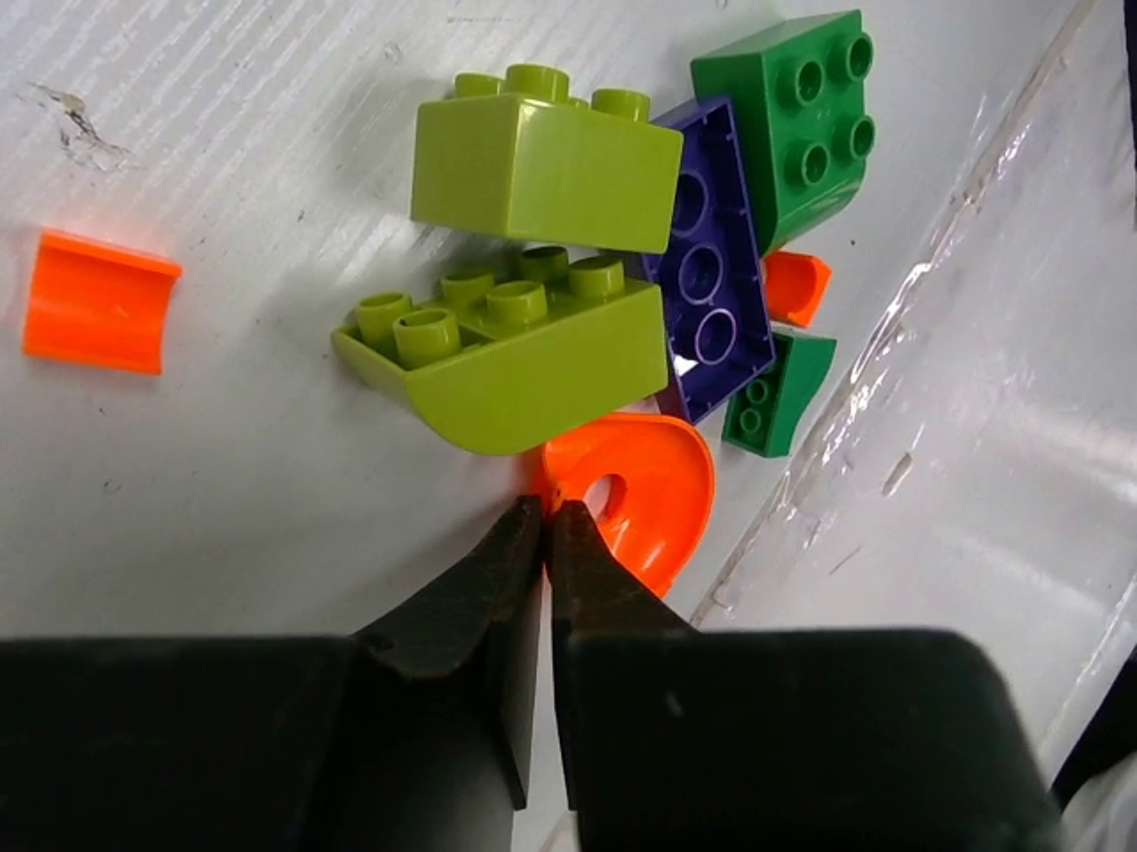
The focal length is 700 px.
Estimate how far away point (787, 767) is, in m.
0.030
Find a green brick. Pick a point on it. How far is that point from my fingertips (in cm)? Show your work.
Where the fingertips would meet: pixel (546, 511), depth ≈ 14.9 cm
Green brick: pixel (523, 160), depth ≈ 9.5 cm
Ahead = object depth - fingertip depth = 9.5 - 14.9 = -5.4 cm
Right of the fingertips ≈ -0.1 cm
Down from the fingertips ≈ -5.4 cm
Straight-line distance = sqrt(ahead^2 + right^2 + down^2) = sqrt((-5.4)^2 + (-0.1)^2 + (-5.4)^2) = 7.6 cm
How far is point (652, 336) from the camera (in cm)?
11.9
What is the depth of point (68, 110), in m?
0.089
